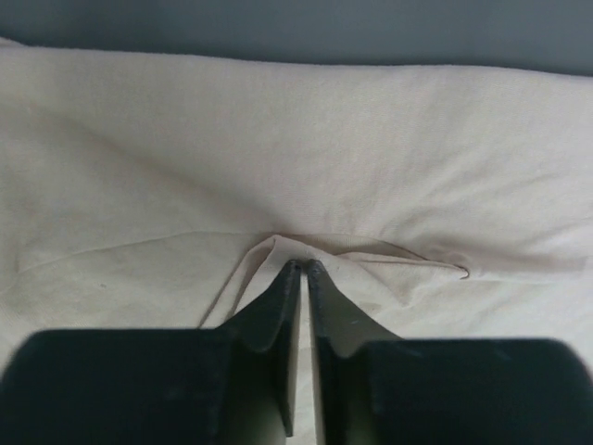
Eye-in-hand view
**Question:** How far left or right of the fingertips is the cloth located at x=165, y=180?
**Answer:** Left: 5.4 cm.

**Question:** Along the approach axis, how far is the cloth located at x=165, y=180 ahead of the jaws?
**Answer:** 2.2 cm.

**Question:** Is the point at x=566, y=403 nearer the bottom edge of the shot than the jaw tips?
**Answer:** Yes.

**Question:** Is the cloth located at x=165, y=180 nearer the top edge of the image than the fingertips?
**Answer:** Yes.

